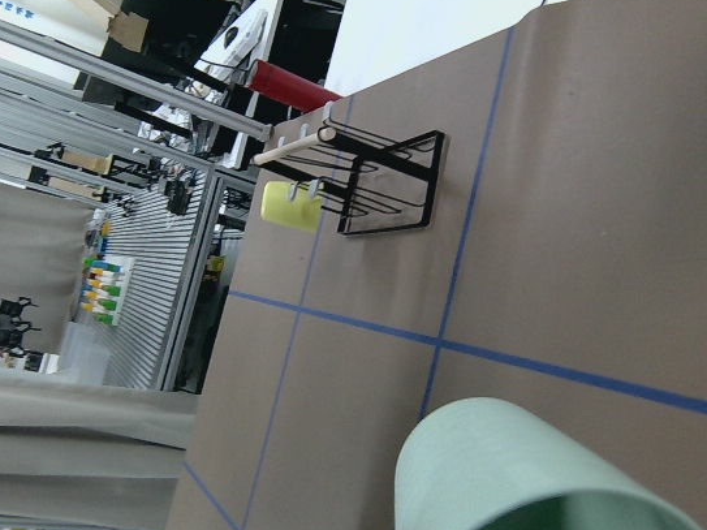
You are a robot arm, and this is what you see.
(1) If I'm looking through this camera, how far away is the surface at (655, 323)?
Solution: Approx. 19.5 in
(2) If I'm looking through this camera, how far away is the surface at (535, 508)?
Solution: Approx. 8.2 in
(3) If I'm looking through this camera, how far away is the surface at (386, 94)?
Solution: Approx. 38.9 in
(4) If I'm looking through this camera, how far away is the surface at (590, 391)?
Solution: Approx. 20.9 in
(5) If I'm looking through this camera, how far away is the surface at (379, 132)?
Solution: Approx. 38.5 in
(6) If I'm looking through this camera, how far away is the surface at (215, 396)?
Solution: Approx. 52.3 in
